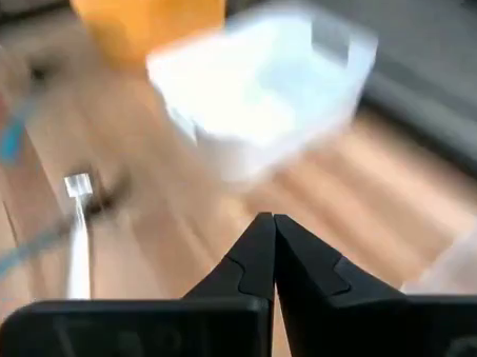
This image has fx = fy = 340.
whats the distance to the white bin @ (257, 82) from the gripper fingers 32.7 centimeters
